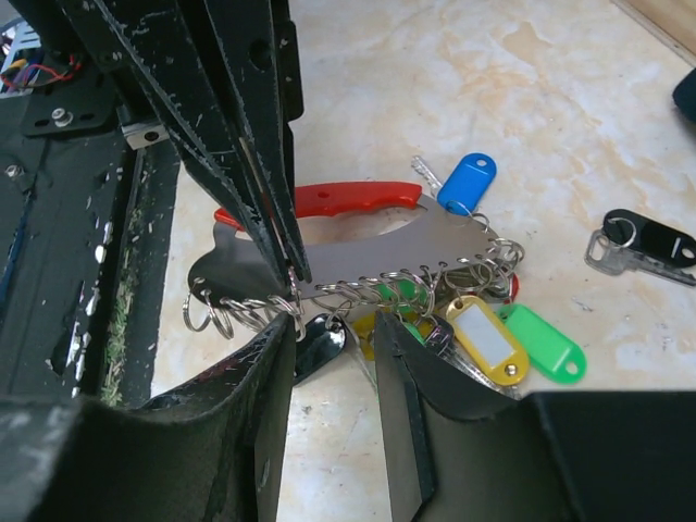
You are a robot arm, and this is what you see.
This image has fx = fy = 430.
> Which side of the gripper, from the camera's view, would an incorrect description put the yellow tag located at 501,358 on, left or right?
left
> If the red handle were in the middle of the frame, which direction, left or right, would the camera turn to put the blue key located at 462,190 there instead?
right
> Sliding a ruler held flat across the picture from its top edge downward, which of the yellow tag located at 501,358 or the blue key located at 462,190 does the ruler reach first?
the blue key
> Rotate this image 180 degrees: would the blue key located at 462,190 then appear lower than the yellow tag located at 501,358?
yes
